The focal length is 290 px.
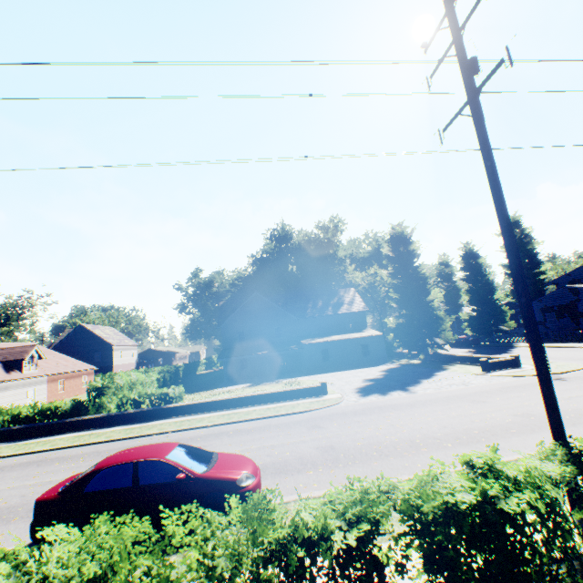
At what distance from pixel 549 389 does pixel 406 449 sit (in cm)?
515

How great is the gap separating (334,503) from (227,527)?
145 centimetres

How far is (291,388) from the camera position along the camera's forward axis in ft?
64.1

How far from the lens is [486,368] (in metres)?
21.0

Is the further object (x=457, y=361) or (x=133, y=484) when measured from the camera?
(x=457, y=361)

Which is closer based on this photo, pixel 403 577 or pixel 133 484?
pixel 403 577

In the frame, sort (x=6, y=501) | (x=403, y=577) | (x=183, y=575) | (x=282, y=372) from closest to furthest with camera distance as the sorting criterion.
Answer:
(x=183, y=575) → (x=403, y=577) → (x=6, y=501) → (x=282, y=372)

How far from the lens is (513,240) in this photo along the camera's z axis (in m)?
6.27

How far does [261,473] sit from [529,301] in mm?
8563

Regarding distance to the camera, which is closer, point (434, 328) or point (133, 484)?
point (133, 484)

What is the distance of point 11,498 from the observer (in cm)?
941

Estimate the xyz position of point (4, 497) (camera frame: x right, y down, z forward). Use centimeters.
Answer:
(-941, 676, 955)

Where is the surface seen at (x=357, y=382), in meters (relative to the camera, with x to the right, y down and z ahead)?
(5.39, 7.39, 23.78)

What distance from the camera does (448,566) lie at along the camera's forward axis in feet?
11.4

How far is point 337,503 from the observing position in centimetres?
402

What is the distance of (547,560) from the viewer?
161 inches

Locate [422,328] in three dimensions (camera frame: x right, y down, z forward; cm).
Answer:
(1411, 398, 3147)

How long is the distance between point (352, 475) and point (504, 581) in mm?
4986

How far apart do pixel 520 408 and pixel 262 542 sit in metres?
13.4

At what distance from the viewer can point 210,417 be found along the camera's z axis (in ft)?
55.7

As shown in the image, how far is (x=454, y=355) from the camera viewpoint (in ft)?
92.4

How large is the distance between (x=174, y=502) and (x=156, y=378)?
28417 mm

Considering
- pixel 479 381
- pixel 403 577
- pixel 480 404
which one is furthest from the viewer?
pixel 479 381
